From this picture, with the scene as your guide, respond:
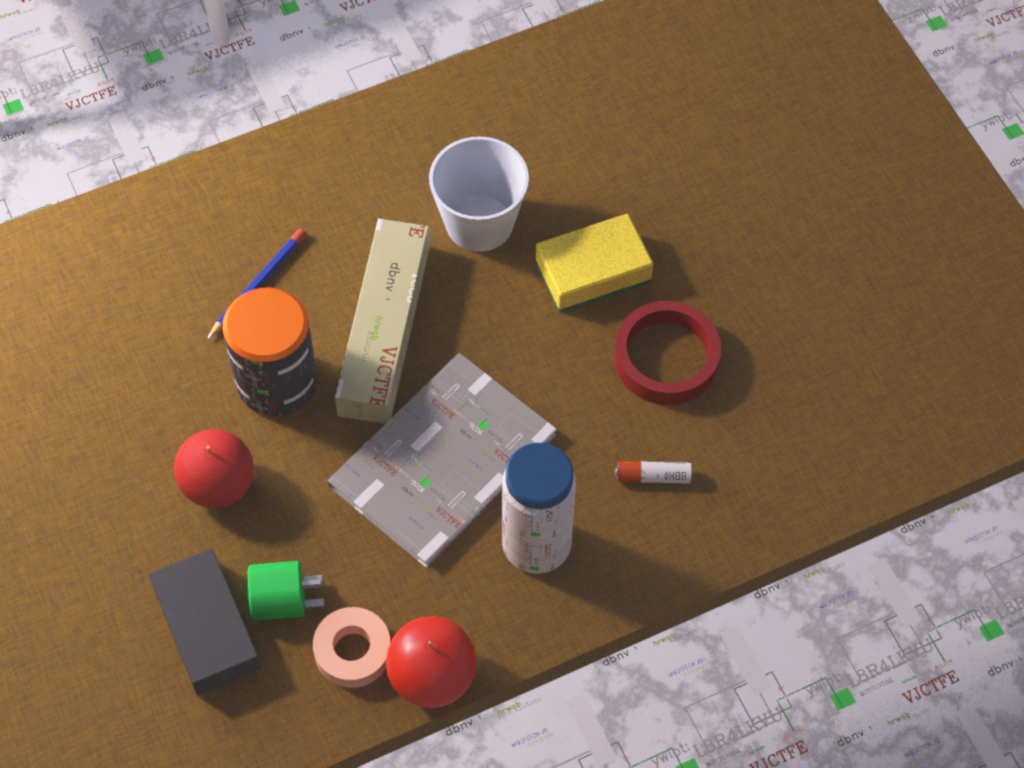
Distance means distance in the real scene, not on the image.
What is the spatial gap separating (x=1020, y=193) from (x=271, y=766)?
5.655 ft

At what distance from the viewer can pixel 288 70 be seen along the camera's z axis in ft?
10.19

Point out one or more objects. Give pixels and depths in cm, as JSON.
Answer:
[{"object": "box", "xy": [205, 621], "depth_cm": 172.1}]

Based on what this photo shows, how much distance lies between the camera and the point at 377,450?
5.963 feet

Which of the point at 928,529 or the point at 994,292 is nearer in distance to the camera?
the point at 994,292

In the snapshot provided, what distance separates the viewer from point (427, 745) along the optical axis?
2601mm

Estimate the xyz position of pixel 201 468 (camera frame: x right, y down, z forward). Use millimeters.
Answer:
(-266, 72, 1754)

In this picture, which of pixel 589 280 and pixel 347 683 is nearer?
pixel 347 683

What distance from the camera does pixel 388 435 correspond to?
182.5 centimetres

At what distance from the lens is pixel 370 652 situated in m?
1.72

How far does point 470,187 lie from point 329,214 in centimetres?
13.7

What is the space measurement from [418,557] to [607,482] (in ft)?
0.60

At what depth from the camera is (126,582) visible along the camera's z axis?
1.77 meters

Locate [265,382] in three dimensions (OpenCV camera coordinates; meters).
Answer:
(-0.215, -0.001, 1.786)

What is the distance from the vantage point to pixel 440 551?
70.24 inches

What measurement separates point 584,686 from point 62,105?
47.06 inches

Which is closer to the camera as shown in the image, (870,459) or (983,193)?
(870,459)

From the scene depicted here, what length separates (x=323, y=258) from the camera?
192.7 cm
